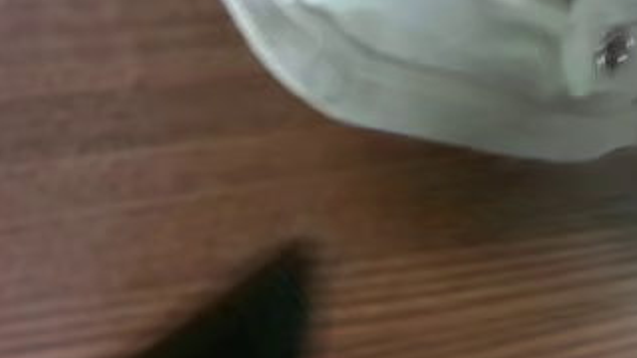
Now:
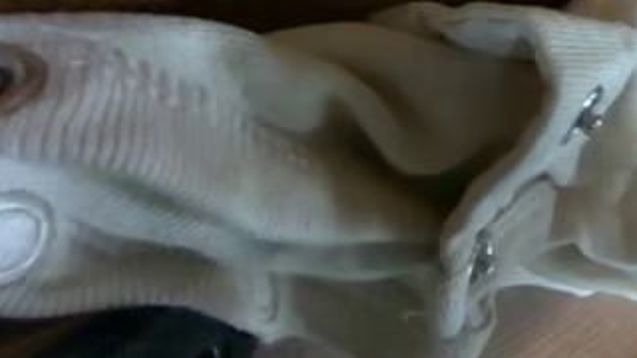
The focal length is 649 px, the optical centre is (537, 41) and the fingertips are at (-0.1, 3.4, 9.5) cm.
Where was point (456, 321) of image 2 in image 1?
[579, 79]
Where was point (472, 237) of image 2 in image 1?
[602, 21]
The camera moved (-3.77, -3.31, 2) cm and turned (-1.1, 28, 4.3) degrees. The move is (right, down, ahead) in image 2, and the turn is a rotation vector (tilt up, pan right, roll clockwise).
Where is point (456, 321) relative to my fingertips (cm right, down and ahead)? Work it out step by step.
Match in image 1: (579, 79)
Lens distortion: small
With the camera's turn undone = (579, 79) rotated by (1.1, -28, -4.3) degrees = (247, 79)
Parallax in y = 79 - 321 = -242 px
Pixels from centre = 79 - 41 = 38 px
Depth = (focal length * move down - pixels from centre * move ahead) / parallax = (649 * (-3.31) - 38 * 2) / (-242) = (-2148.19 - 76) / (-242) = -2224.19 / (-242) = 9.2 cm
Right of the camera = (x - centre x) * depth / focal length = (456 - 537) * 9.2 / 649 = -1.1 cm
Down from the camera = (y - centre y) * depth / focal length = (321 - 41) * 9.2 / 649 = 4.0 cm
From the fingertips = (right, down, depth) - fingertips = (-1.1, 4.0, 9.2) - (-0.1, 3.4, 9.5) = (-1.0, 0.6, -0.3) cm
Is that point where the fingertips would close? yes
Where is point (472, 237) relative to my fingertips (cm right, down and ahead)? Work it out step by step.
Match in image 1: (602, 21)
Lens distortion: small
With the camera's turn undone = (602, 21) rotated by (1.1, -28, -4.3) degrees = (269, 14)
Parallax in y = 14 - 237 = -223 px
Pixels from centre = 14 - 41 = -27 px
Depth = (focal length * move down - pixels from centre * move ahead) / parallax = (649 * (-3.31) - (-27) * 2) / (-223) = (-2148.19 - (-54)) / (-223) = -2094.19 / (-223) = 9.4 cm
Right of the camera = (x - centre x) * depth / focal length = (472 - 537) * 9.4 / 649 = -0.9 cm
Down from the camera = (y - centre y) * depth / focal length = (237 - 41) * 9.4 / 649 = 2.8 cm
From the fingertips = (right, down, depth) - fingertips = (-0.9, 2.8, 9.4) - (-0.1, 3.4, 9.5) = (-0.8, -0.6, -0.1) cm
Is that point where the fingertips would close? yes
